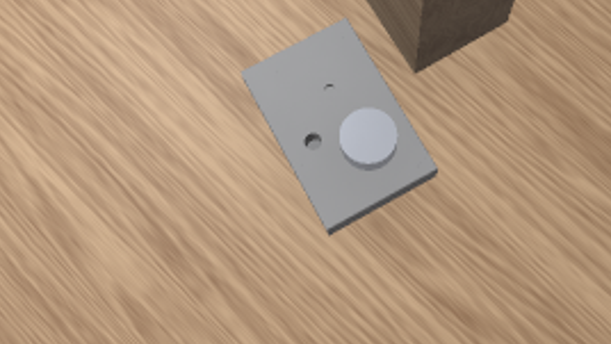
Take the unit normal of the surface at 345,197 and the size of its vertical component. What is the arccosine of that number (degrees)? 0
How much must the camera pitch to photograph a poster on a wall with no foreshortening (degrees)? 75
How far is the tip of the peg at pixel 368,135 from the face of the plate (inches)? 0.5
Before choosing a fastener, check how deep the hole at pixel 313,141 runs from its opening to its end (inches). 0.5
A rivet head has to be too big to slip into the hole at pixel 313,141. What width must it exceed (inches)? 0.3
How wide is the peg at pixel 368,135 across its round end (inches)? 1.1
